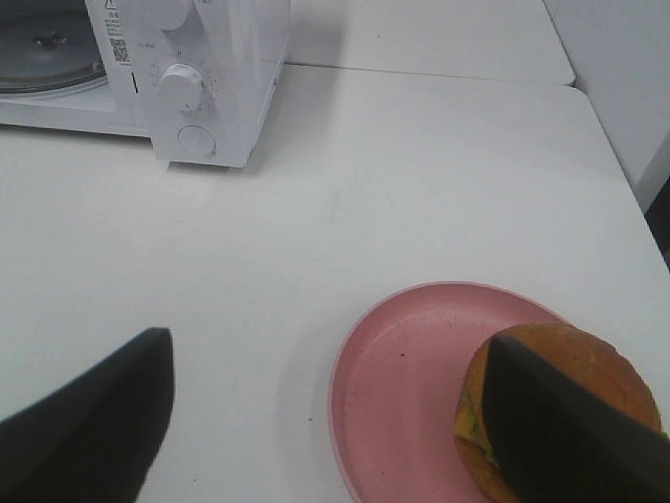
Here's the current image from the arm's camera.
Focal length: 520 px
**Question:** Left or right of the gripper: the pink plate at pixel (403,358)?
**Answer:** right

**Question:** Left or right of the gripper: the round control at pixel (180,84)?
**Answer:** left

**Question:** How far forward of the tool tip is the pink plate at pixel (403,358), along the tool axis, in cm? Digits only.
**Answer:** 23.1

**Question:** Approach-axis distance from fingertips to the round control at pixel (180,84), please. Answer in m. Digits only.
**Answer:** 0.367

